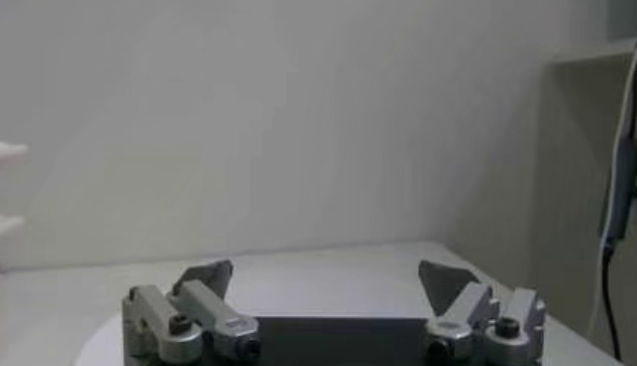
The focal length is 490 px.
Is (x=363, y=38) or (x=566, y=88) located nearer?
(x=363, y=38)

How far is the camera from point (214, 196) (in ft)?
2.331

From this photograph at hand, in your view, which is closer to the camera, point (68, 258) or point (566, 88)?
point (68, 258)

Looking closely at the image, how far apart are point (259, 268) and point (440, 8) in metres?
0.465

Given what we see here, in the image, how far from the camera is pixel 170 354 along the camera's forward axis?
0.141 meters

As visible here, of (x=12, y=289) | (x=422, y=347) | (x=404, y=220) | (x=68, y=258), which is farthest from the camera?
(x=404, y=220)

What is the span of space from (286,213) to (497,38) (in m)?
0.422

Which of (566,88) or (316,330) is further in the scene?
(566,88)

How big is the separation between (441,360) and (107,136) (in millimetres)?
629

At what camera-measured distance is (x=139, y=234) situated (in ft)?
2.289

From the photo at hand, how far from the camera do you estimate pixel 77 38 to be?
64.4 centimetres

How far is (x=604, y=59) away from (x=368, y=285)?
1.600 feet

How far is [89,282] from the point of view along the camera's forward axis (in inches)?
24.79

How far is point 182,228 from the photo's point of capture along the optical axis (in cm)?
70.8

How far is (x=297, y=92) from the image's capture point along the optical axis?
711mm

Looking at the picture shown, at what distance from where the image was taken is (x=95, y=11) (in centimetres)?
64.2

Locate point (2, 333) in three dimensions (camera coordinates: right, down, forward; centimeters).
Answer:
(-31.7, 15.1, 49.0)

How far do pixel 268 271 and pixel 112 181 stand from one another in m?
0.254

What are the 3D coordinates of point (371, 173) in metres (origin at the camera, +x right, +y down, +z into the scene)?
(0.079, -0.014, 0.753)

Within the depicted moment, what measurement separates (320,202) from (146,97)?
291 mm

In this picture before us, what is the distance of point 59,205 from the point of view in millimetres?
672

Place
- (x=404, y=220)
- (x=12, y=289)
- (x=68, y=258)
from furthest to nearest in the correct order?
(x=404, y=220)
(x=68, y=258)
(x=12, y=289)

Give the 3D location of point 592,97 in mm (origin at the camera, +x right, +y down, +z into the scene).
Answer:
(447, -141, 808)
